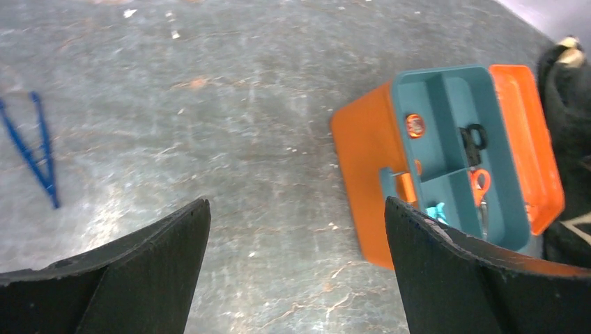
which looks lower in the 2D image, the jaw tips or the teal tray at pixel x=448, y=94 In the 2D image, the jaw tips appear lower than the teal tray at pixel x=448, y=94.
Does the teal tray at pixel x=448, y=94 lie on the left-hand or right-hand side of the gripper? That's right.
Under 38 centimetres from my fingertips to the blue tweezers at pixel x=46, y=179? Yes.
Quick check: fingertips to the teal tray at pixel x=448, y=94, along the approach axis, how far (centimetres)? Estimated 17.9 centimetres.
